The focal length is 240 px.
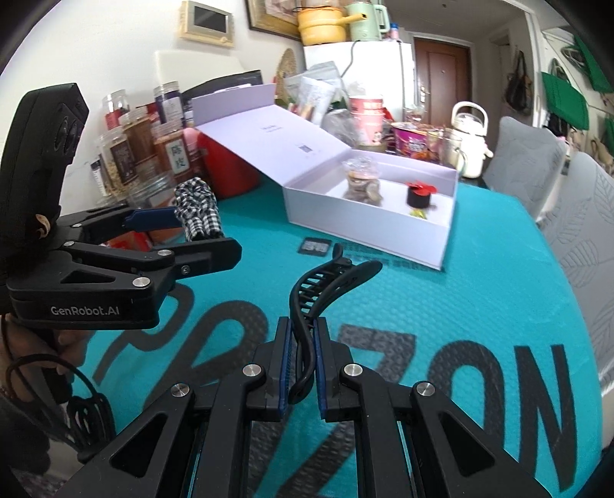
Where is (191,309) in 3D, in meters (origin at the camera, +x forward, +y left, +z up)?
(0.239, 0.124, -0.054)

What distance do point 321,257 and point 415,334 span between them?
14.3 centimetres

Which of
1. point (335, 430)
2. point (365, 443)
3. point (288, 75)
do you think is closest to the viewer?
point (365, 443)

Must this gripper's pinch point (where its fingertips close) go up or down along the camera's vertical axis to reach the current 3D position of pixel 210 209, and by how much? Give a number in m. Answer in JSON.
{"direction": "up", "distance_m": 0.071}

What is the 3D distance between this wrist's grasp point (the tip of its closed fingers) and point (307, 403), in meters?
0.08

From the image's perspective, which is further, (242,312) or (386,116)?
(386,116)

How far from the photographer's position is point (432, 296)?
0.708ft

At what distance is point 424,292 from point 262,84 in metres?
0.50

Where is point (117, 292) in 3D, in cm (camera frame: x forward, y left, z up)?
(6.2, 6.3, -1.1)

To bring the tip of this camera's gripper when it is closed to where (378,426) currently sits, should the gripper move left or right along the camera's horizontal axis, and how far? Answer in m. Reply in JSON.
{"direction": "right", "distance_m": 0.019}

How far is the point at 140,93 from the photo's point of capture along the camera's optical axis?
34.2 centimetres

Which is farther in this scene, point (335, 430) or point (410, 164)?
point (410, 164)

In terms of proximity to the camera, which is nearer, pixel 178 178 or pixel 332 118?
pixel 178 178

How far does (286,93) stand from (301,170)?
1.708 feet

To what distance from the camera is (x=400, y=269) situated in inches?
9.88

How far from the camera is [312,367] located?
0.302 feet

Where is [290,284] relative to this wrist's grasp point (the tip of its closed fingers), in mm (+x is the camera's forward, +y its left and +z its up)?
(126, 14, 12)

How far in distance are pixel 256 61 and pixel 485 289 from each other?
0.99 meters

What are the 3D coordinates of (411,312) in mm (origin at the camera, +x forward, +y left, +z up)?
(206, -105, -49)

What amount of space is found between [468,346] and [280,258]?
0.23 metres

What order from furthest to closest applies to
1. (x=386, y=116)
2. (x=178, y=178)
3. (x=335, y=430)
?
1. (x=386, y=116)
2. (x=178, y=178)
3. (x=335, y=430)

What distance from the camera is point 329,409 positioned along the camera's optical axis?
6.2 cm

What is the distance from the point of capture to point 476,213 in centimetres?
31.8

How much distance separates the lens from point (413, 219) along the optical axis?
231mm

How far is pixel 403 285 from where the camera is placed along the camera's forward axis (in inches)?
9.15

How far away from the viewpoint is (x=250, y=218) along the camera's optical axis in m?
0.38

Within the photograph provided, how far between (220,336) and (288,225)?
0.640ft
